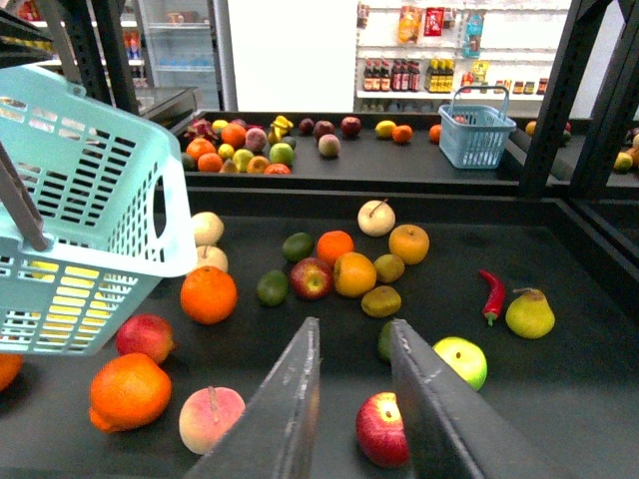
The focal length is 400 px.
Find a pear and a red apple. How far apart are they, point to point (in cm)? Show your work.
Pear: pixel (529, 313), depth ≈ 65.3 cm
Red apple: pixel (312, 274), depth ≈ 74.1 cm
Offset across the image ≈ 36.6 cm
Depth offset = 74.1 - 65.3 = 8.8 cm
Straight-line distance = √(offset across the image² + depth offset²) = √(36.6² + 8.8²) = 37.6 cm
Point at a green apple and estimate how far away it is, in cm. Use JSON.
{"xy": [462, 354], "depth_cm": 56.8}
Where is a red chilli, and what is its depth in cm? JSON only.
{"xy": [491, 311], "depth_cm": 70.0}
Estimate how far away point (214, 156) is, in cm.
131.0
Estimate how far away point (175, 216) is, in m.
0.425
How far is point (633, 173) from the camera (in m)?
1.416
